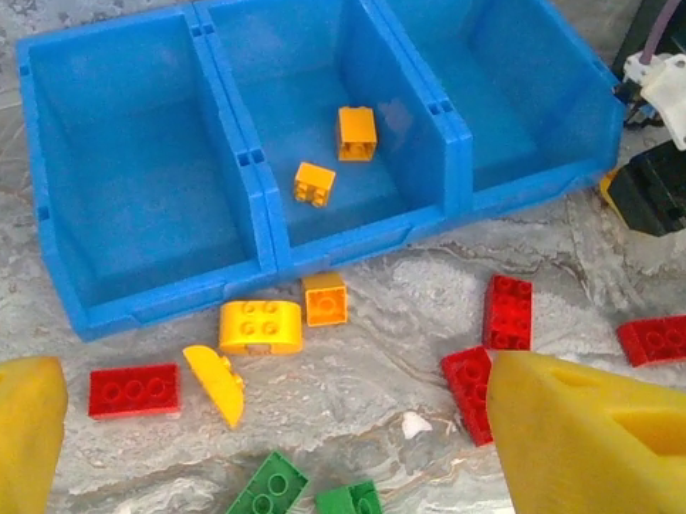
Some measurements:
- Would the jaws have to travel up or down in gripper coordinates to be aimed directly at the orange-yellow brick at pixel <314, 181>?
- For pointing at the orange-yellow brick at pixel <314, 181>, the required vertical shift in the gripper's own frame is down.
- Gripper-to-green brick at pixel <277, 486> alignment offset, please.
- 4 mm to the right and 281 mm down, then it's aligned.
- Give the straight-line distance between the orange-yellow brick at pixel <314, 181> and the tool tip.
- Estimated at 392 mm.
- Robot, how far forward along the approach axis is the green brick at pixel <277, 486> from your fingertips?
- Something like 179 mm.
